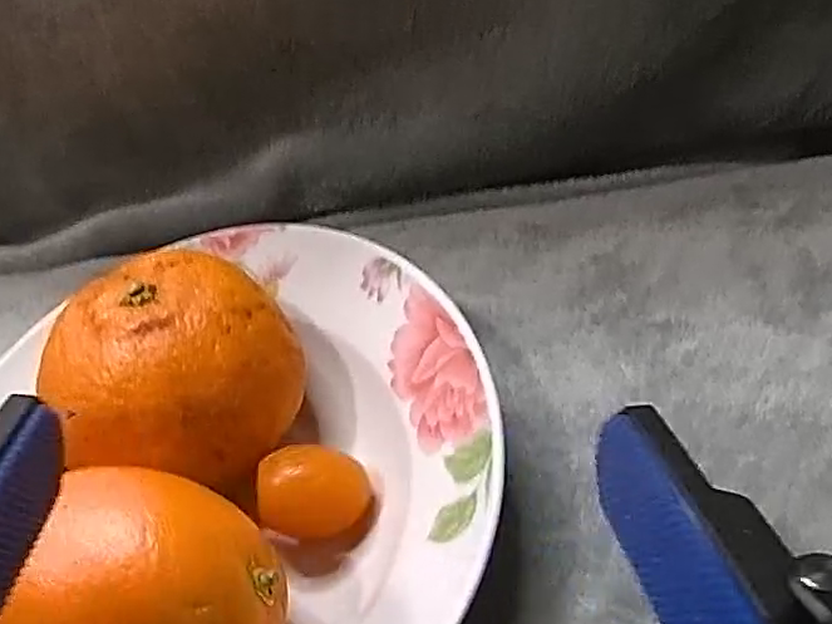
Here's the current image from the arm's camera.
Is the small orange @ <308, 489> small enough across to fit a 5.5 centimeters opening? Write 1 for yes and 0 for no.
Answer:
1
What's the z-distance of the flowered plate @ <398, 387> from the camera? [centimetres] No need to be exact.
Answer:
approx. 19 centimeters
